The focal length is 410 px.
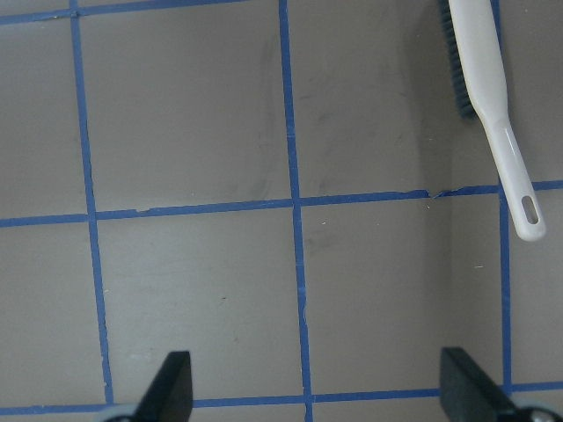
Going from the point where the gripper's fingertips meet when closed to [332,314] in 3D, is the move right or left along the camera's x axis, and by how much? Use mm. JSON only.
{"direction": "right", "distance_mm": 44}

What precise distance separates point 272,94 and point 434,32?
19.6 centimetres

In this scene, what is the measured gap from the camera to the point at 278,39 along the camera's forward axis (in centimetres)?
46.6

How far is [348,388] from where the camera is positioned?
0.495 m

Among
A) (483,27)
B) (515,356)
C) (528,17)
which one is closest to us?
(483,27)

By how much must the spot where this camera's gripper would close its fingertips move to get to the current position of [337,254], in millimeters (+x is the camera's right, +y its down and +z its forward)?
(49, -5, 323)

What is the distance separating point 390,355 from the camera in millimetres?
489

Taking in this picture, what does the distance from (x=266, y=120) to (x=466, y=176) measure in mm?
240

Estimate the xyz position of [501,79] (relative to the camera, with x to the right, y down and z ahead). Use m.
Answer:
(0.218, -0.131, 0.411)

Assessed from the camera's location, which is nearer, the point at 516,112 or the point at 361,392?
the point at 516,112

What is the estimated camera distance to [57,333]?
50.3cm

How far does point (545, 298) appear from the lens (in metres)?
0.477

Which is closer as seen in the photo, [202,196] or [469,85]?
[469,85]

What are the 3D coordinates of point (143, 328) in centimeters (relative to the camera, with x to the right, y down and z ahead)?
(-17.5, 14.7, 49.8)

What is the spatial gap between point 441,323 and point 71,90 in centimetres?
51.8

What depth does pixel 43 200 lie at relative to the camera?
0.491 m

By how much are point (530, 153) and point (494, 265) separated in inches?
5.31

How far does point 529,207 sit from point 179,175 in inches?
14.66

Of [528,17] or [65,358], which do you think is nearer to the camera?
[528,17]

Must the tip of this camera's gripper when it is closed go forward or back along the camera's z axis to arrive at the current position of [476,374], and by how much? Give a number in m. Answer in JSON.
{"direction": "back", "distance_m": 0.036}

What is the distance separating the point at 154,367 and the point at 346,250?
0.910ft

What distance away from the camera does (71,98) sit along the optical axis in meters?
0.481

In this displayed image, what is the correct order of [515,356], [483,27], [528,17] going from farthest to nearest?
[515,356], [528,17], [483,27]

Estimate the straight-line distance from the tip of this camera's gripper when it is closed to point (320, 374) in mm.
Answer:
365

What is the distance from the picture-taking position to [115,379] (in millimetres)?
505

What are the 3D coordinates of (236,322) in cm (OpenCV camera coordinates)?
(-6.1, 13.8, 49.4)

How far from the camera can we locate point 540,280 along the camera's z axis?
1.560ft
